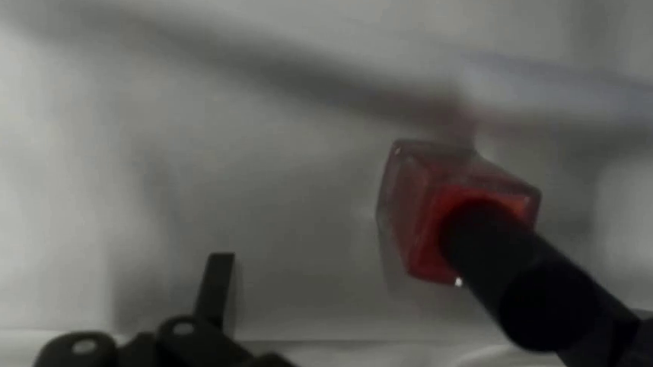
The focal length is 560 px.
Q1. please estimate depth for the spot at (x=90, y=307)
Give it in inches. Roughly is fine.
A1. 7in.

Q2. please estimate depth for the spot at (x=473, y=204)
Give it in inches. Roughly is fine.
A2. 5in.

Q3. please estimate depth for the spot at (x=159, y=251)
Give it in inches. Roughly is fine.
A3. 7in.

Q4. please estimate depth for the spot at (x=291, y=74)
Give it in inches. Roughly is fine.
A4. 6in.

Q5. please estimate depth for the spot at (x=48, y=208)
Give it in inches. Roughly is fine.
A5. 6in.

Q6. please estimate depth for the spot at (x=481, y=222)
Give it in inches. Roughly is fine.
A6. 5in.

